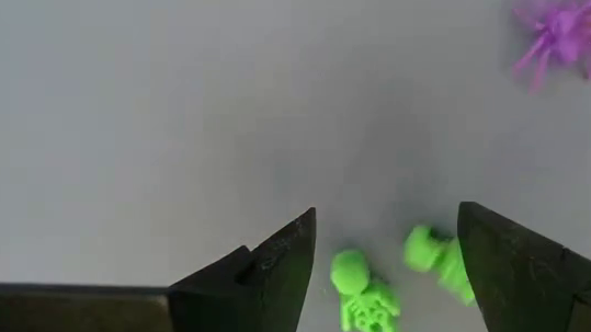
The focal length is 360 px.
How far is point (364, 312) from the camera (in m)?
0.119
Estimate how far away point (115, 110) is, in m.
0.116
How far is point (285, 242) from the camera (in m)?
0.075
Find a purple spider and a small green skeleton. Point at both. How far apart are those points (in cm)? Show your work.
Purple spider: at (560, 21), depth ≈ 10.8 cm
Small green skeleton: at (371, 311), depth ≈ 11.8 cm
Offset in the image plane ≈ 11.0 cm
Depth offset = 11.8 - 10.8 = 1.0 cm
Total distance = √(offset in the image plane² + depth offset²) = √(11.0² + 1.0²) = 11.0 cm
